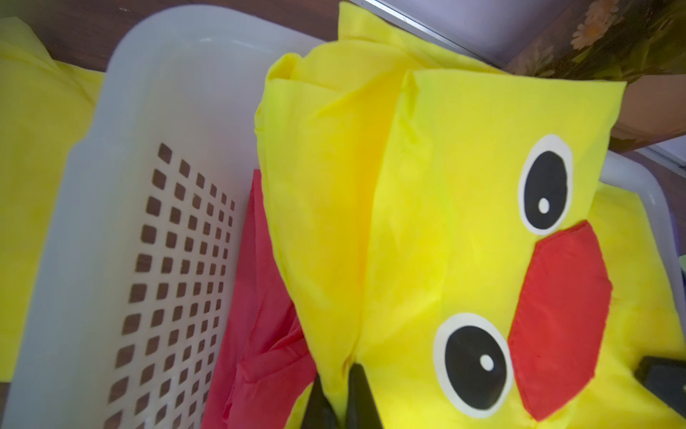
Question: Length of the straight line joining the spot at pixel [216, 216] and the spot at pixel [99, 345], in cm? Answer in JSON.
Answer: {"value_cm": 7.2}

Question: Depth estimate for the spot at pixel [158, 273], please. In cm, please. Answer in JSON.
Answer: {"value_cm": 9.5}

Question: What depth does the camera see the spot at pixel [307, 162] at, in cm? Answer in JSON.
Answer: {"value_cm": 8.0}

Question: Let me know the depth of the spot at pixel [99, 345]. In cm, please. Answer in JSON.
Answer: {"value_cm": 7.5}

